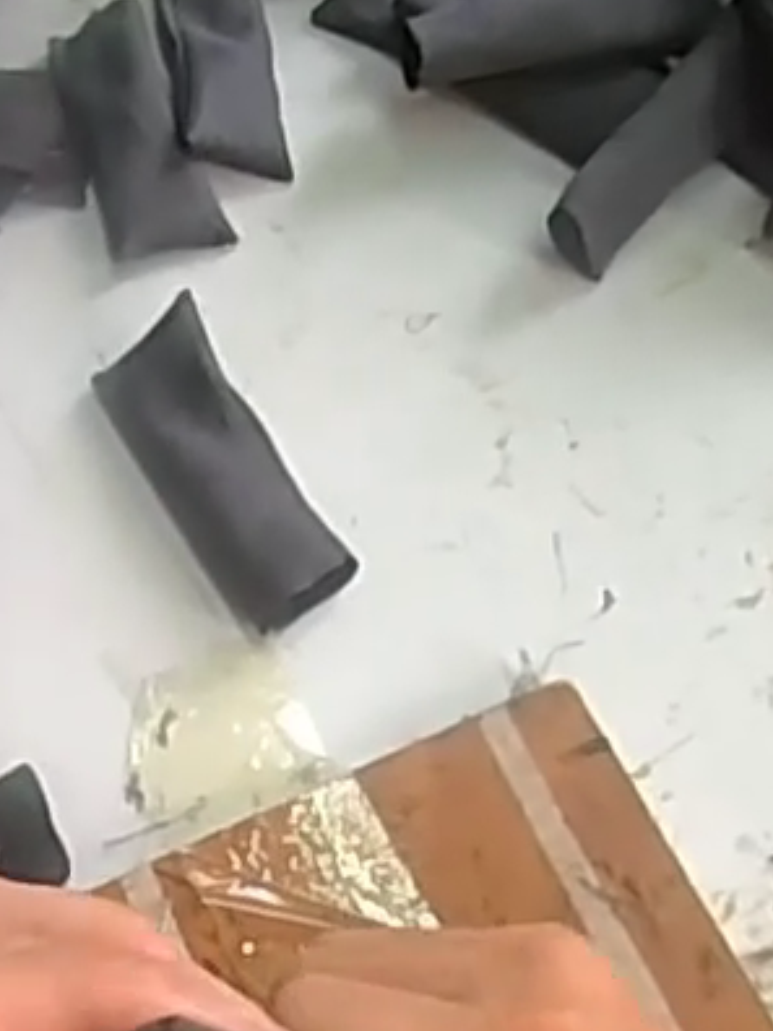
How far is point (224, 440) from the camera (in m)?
0.466
